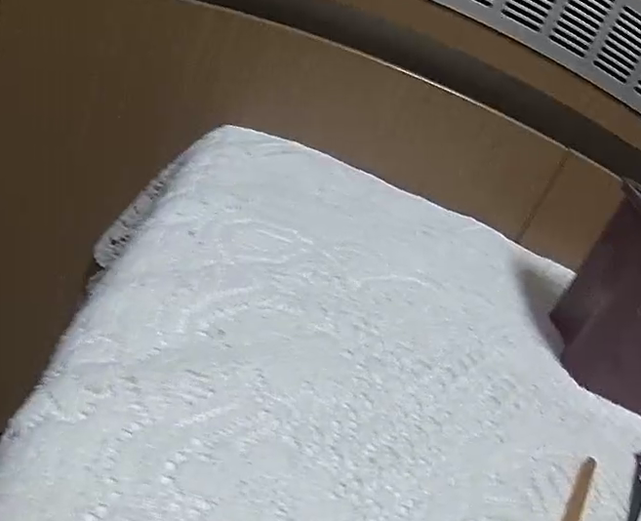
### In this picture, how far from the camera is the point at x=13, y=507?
0.142 metres

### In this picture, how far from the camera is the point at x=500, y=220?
0.454 metres

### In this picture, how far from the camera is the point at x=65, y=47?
0.405 metres

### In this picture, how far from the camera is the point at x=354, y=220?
0.369 metres

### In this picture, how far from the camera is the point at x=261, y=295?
0.267 metres

